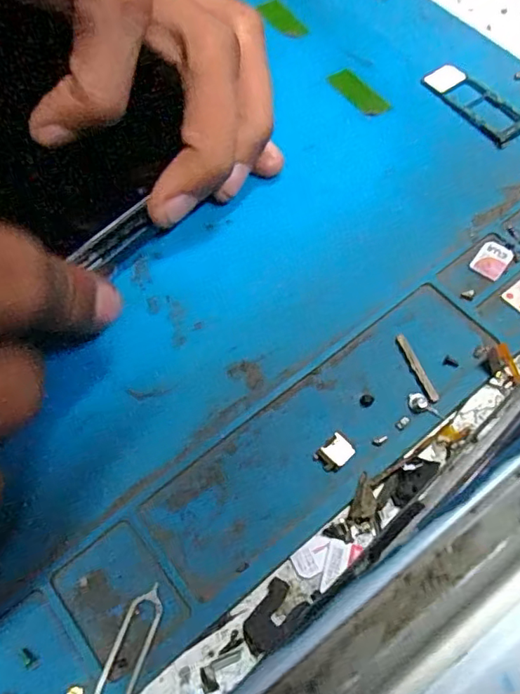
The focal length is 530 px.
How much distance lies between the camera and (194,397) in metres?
0.137

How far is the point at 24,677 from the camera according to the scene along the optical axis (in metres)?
0.109

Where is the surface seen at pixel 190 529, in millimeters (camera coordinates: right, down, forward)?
(-16, 43, 123)

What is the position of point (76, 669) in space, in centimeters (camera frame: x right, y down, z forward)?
(-3.9, 6.9, 11.0)

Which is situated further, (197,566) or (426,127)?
(426,127)

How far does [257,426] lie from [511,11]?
194 millimetres

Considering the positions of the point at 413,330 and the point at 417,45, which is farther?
the point at 417,45

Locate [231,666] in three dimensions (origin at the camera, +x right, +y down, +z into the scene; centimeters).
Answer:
(-0.6, 7.0, 11.2)

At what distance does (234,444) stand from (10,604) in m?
0.061

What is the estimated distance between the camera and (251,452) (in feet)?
0.429

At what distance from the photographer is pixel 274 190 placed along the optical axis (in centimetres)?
17.0

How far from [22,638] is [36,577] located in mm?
12

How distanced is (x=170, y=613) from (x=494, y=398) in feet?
0.318

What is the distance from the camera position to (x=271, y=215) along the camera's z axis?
0.546 feet

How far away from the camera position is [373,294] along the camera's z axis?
0.507 feet

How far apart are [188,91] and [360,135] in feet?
0.227

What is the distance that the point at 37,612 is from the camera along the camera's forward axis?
11.5 centimetres

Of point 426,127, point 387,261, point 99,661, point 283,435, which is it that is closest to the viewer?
point 99,661

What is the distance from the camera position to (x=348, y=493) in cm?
12.5

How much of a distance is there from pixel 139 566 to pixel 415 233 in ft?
0.402

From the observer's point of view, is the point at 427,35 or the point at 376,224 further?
the point at 427,35

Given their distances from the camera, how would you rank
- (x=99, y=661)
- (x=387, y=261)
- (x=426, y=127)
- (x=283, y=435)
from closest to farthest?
(x=99, y=661), (x=283, y=435), (x=387, y=261), (x=426, y=127)

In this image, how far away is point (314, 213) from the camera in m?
0.168
